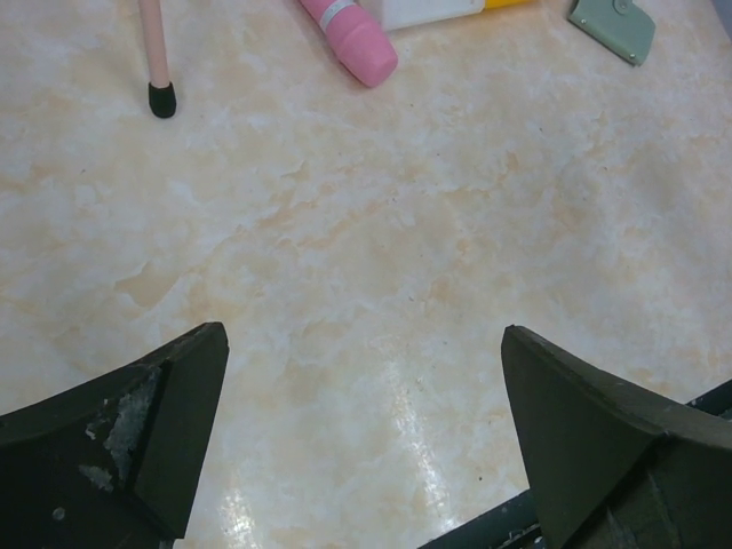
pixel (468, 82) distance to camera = 49.3 cm
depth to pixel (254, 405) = 35.2 cm
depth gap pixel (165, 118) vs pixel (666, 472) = 31.3 cm
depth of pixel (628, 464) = 7.8 cm
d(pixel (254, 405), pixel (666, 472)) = 31.5 cm
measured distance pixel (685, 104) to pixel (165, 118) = 58.9 cm
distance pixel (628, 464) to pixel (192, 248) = 33.8 cm
